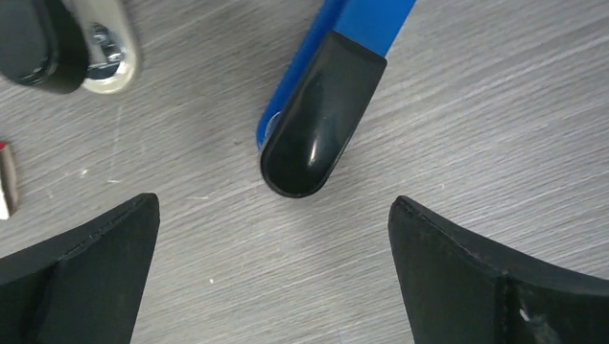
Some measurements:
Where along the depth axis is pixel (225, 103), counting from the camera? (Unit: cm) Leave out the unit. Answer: 21.1
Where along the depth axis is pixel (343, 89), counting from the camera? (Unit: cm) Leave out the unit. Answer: 15.1
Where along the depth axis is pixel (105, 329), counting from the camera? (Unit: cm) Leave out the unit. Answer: 10.4
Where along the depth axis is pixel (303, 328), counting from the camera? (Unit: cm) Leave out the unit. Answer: 25.7
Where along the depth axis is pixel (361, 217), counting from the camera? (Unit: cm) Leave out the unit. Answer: 23.2
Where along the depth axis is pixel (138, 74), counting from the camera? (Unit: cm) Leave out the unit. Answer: 20.5
